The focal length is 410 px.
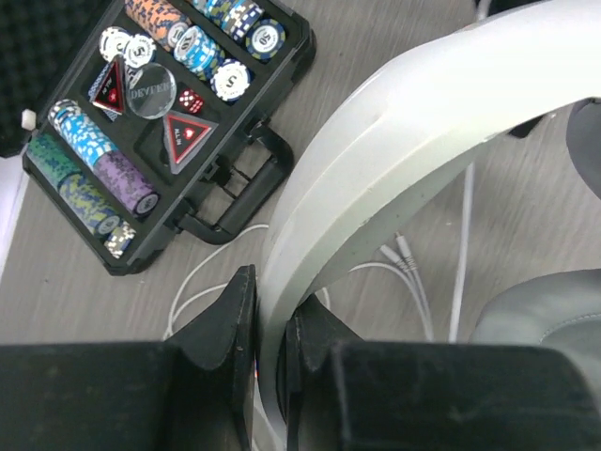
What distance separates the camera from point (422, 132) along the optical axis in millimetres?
76

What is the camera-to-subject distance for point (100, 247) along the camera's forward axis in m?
0.442

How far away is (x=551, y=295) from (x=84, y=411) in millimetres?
193

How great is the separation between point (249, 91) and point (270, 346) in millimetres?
337

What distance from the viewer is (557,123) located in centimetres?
36.7

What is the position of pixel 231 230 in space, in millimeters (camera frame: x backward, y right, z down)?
(-433, -75, 6)

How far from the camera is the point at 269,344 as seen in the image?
0.100 m

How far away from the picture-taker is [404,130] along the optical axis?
79mm

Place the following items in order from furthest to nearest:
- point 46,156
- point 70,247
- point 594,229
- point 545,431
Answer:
point 70,247 → point 46,156 → point 594,229 → point 545,431

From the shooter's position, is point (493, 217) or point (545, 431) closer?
point (545, 431)

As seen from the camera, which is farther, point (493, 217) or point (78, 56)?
point (78, 56)

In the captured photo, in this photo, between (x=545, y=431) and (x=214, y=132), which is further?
(x=214, y=132)

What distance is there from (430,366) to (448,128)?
0.168ft

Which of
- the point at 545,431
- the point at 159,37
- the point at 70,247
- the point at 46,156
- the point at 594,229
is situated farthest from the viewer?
the point at 70,247

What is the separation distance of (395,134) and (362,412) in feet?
0.196

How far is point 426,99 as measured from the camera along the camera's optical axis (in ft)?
0.264

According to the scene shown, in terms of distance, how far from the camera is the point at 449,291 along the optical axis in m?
0.389

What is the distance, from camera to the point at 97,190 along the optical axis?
0.444 meters

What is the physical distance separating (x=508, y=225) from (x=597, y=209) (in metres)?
0.069

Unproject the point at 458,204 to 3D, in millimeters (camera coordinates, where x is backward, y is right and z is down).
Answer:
(-389, 148, -20)

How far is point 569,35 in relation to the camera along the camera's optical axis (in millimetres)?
73

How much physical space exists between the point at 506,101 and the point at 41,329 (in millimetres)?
623

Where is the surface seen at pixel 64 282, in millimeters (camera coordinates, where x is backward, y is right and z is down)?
(-520, -315, 76)
